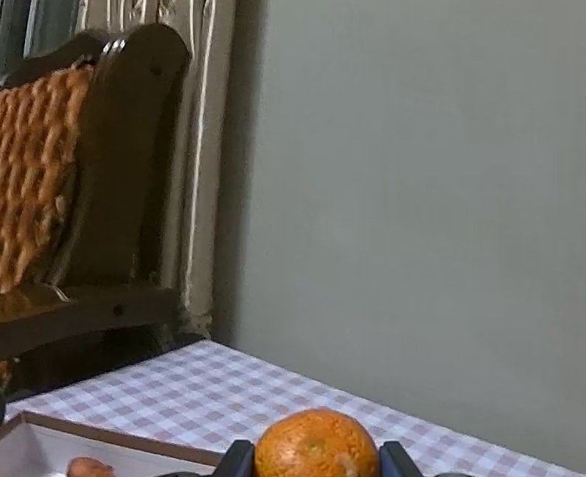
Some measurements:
Of the pair the spot at (570, 65) and the spot at (25, 124), the one farther out is the spot at (25, 124).
Relative to the spot at (100, 401), the spot at (164, 270) is further back by 8.6 inches.
In the depth comparison of the spot at (99, 193) and the spot at (452, 294), the closer one is the spot at (452, 294).
